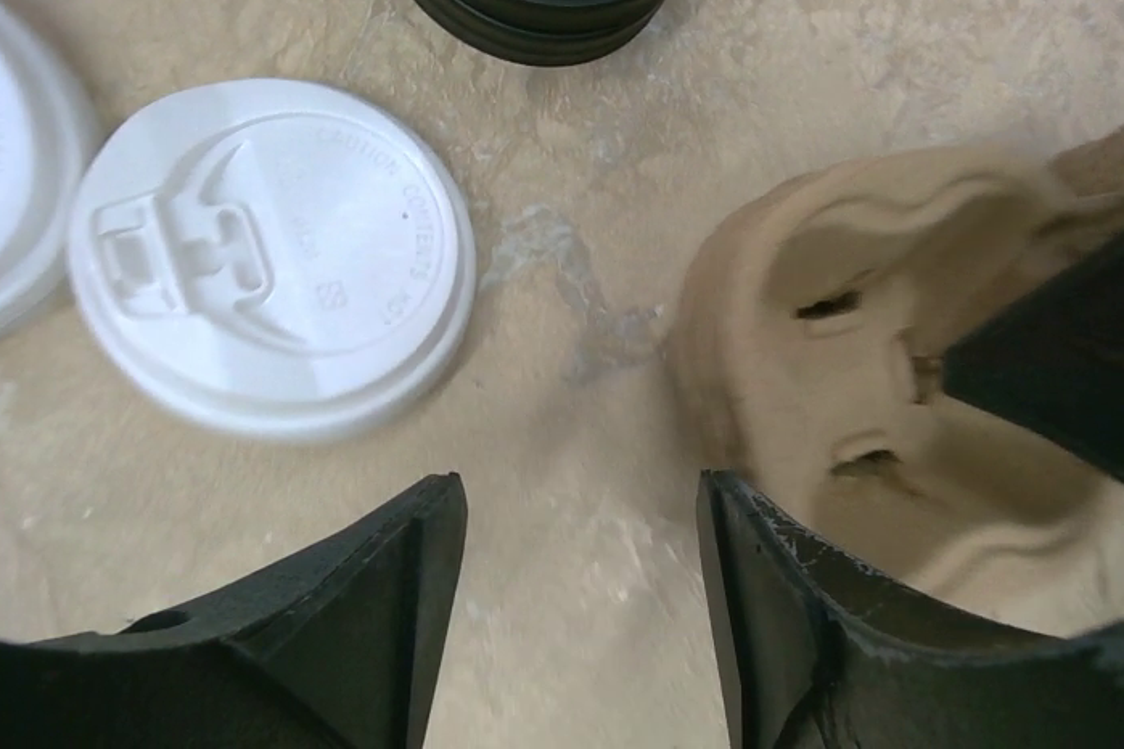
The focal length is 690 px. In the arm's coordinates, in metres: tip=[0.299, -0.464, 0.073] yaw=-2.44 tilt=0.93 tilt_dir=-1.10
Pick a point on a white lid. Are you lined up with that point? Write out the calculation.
White lid: at (275, 251)
Where the gripper would land if it went straight down: (537, 467)
Offset right in the image ≈ -0.067 m
Offset up in the image ≈ 0.053 m
Image right, in the arm's axes = (cos(yaw), sin(yaw)) = (cos(-2.44), sin(-2.44)) = (-0.764, -0.645)
Image up, in the arm's axes = (-sin(yaw), cos(yaw)) = (0.645, -0.764)
Move = offset right × image right + offset up × image up = -0.067 × (-0.764, -0.645) + 0.053 × (0.645, -0.764) = (0.085, 0.003) m
Target = tip + move = (0.299, -0.464) + (0.085, 0.003) = (0.384, -0.461) m
Length of the move = √(0.085² + 0.003²) = 0.085 m
Lined up (within 0.02 m)? 0.085 ≥ 0.02, so no
